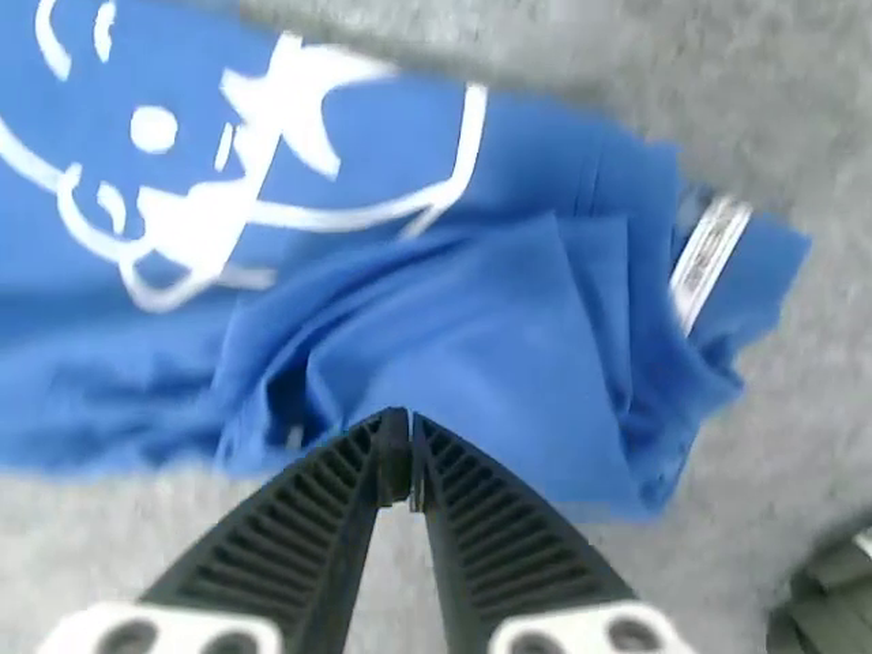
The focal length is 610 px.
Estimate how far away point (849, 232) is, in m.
0.17
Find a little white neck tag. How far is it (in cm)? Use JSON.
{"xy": [709, 251], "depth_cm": 17.3}
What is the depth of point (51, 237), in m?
0.18
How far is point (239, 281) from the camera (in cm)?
18.1
